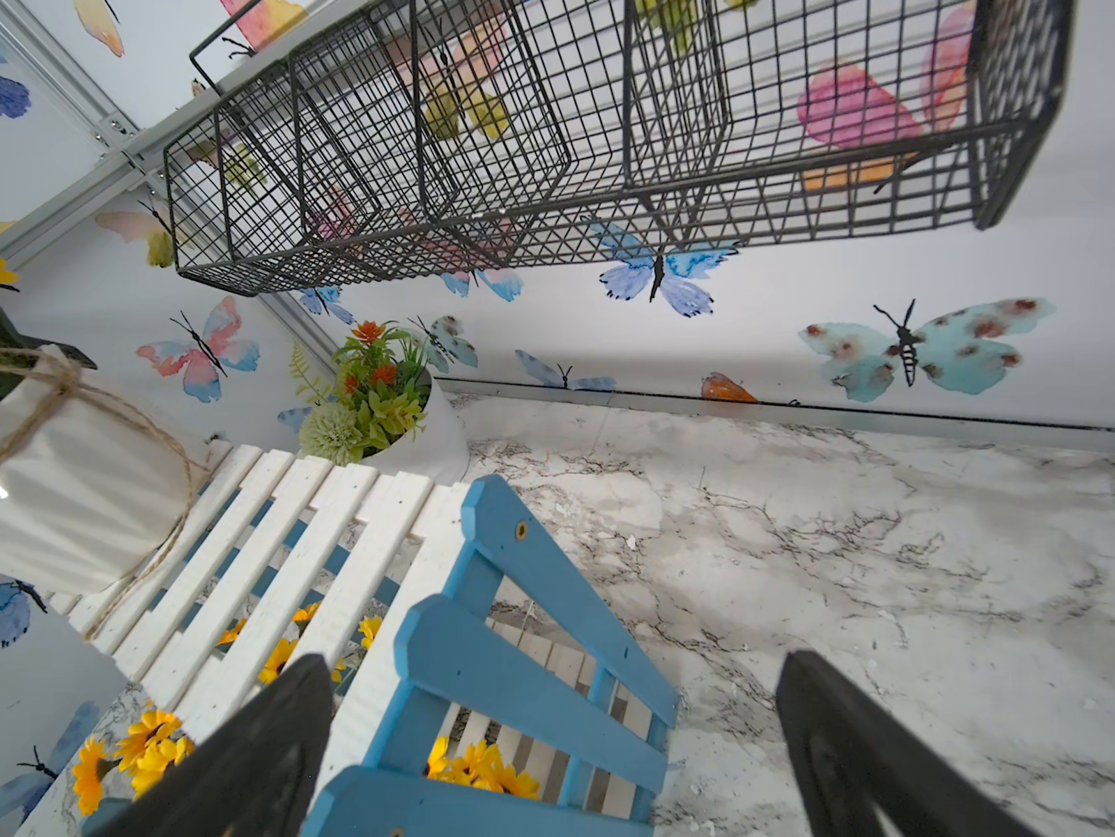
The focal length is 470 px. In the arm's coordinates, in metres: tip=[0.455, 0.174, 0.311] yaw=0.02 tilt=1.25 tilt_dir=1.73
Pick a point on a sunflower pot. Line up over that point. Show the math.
Sunflower pot: pixel (83, 501)
Where the gripper would land: (724, 831)
Offset right in the image ≈ -0.212 m
Offset up in the image ≈ 0.083 m
Image right, in the arm's axes = (cos(yaw), sin(yaw)) = (cos(0.02), sin(0.02)) = (1.000, 0.020)
Image up, in the arm's axes = (-sin(yaw), cos(yaw)) = (-0.020, 1.000)
Move = offset right × image right + offset up × image up = -0.212 × (1.000, 0.020) + 0.083 × (-0.020, 1.000) = (-0.214, 0.079) m
Goal = tip + move = (0.455, 0.174) + (-0.214, 0.079) = (0.241, 0.253) m
Distance to move = √((-0.214)² + 0.079²) = 0.228 m
Lined up before the move (within 0.02 m)? 0.228 ≥ 0.02, so no
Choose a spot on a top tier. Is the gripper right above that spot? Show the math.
Top tier: pixel (464, 134)
Where the gripper would land: (724, 831)
Offset right in the image ≈ -0.079 m
Offset up in the image ≈ 0.407 m
Image right, in the arm's axes = (cos(yaw), sin(yaw)) = (cos(0.02), sin(0.02)) = (1.000, 0.020)
Image up, in the arm's axes = (-sin(yaw), cos(yaw)) = (-0.020, 1.000)
Move = offset right × image right + offset up × image up = -0.079 × (1.000, 0.020) + 0.407 × (-0.020, 1.000) = (-0.087, 0.405) m
Goal = tip + move = (0.455, 0.174) + (-0.087, 0.405) = (0.368, 0.579) m
Distance to move = √((-0.087)² + 0.405²) = 0.414 m
Lined up (within 0.02 m)? 0.414 ≥ 0.02, so no
